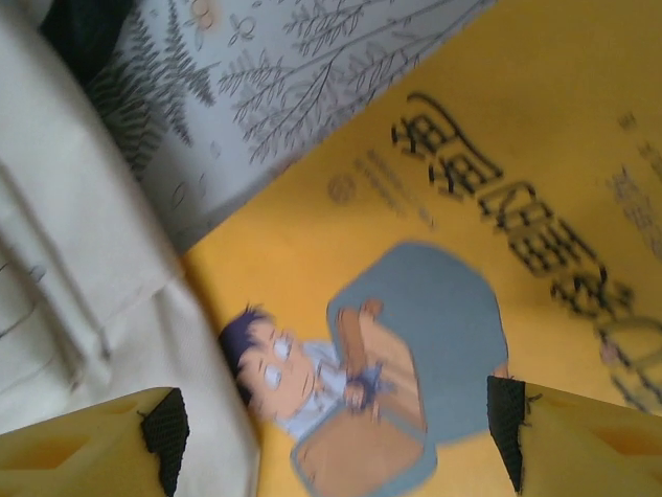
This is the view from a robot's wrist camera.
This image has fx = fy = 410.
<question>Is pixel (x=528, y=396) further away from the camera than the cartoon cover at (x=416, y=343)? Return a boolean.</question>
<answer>false</answer>
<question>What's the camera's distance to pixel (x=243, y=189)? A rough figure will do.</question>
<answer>It's roughly 16 centimeters from the lens.</answer>
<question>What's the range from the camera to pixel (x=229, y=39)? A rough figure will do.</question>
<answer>It's roughly 16 centimeters from the lens.</answer>
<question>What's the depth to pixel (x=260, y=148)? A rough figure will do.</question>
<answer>Estimated at 16 centimeters.</answer>
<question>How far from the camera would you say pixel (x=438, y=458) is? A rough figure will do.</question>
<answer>Somewhere near 13 centimeters.</answer>
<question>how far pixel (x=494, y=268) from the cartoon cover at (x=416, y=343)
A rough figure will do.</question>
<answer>Looks like 3 centimeters.</answer>
